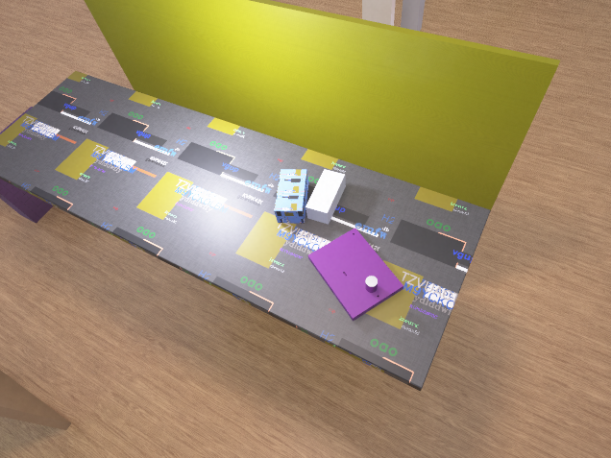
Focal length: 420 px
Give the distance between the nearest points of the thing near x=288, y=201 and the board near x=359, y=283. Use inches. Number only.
4
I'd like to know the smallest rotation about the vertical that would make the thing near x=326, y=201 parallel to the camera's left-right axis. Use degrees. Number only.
67
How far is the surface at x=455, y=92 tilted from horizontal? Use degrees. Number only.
90
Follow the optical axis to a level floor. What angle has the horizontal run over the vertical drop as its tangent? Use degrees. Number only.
33
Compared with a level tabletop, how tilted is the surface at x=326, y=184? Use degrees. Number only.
0
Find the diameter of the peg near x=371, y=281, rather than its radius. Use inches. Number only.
1
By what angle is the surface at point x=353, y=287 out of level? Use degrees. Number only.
0
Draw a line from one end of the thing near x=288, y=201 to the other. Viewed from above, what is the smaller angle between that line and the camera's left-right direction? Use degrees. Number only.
85
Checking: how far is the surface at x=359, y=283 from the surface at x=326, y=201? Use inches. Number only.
9
